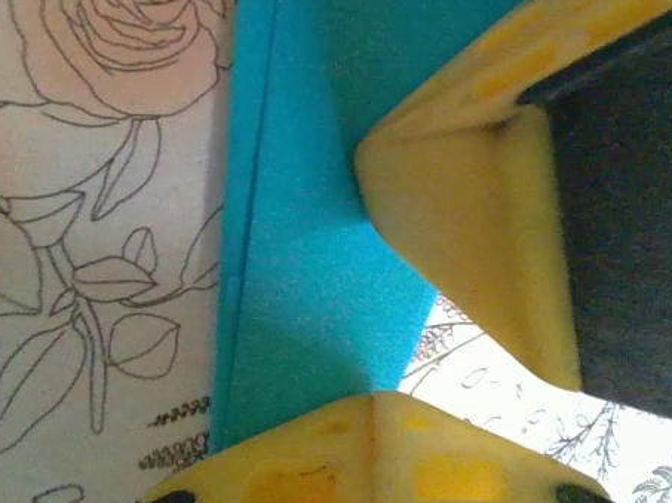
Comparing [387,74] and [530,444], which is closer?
[387,74]

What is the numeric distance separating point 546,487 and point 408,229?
0.115 feet

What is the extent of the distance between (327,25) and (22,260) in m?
0.049

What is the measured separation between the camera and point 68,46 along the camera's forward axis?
6.5 cm

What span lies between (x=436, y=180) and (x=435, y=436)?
0.034 m

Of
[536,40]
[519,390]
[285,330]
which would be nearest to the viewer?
[536,40]

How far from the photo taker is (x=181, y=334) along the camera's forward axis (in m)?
0.079

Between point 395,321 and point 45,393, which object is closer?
point 45,393

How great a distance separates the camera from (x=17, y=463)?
71mm

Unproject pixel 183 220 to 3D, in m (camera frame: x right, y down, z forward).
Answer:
(-0.020, -0.004, 0.076)

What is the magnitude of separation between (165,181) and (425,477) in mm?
49

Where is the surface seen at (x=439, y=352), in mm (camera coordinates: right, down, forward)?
(19, 18, 105)

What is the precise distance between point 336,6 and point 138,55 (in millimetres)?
29

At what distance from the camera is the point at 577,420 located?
133mm

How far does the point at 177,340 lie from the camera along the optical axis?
0.079 m

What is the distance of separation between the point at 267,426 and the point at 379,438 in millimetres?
19

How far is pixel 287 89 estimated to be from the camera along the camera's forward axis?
0.079 m

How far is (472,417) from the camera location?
0.113 metres

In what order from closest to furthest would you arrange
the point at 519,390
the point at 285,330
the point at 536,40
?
the point at 536,40 → the point at 285,330 → the point at 519,390

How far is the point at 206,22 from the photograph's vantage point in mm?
72

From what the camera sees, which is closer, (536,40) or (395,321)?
(536,40)

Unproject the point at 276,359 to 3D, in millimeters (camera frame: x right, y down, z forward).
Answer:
(-9, 16, 86)

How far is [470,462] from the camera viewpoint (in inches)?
2.84
